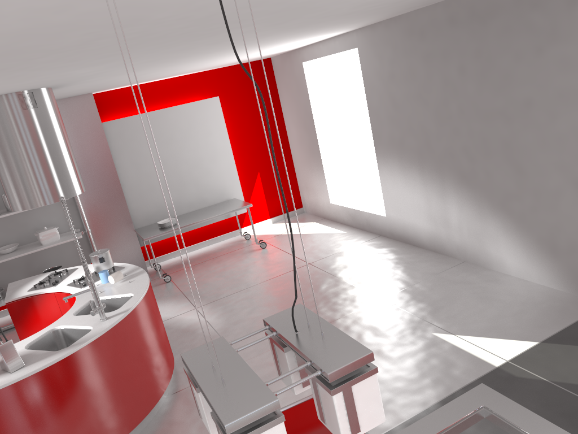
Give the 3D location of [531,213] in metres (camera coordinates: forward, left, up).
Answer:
(4.37, -2.12, 0.03)

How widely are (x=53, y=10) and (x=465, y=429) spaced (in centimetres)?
192

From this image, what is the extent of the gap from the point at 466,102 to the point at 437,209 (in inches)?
50.9

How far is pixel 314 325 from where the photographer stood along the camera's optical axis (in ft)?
3.54

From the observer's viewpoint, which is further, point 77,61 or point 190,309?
point 190,309

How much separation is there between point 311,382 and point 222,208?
6232mm

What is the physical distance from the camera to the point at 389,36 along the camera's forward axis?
5304 mm

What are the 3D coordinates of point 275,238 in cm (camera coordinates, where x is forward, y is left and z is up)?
(754, 20, -33)

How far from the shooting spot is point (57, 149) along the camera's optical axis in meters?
4.32

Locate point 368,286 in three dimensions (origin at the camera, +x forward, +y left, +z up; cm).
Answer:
(526, -83, -73)

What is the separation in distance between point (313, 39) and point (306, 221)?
309 centimetres

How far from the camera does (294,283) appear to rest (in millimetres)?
1041

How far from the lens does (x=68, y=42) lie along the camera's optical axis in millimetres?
2246

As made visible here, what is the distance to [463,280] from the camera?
4937 millimetres

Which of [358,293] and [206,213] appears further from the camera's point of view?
[206,213]

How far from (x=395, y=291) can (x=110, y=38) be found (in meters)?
3.63

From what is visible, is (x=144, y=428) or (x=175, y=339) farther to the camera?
(x=175, y=339)

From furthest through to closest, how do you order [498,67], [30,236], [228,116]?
[228,116], [30,236], [498,67]

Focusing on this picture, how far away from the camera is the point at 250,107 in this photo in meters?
7.92

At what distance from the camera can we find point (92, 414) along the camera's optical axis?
3.34m

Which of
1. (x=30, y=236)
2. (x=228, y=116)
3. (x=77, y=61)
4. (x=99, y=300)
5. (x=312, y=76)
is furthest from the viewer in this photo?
(x=228, y=116)

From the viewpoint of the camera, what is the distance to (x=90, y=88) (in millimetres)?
5639

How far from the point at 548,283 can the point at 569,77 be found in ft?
5.93
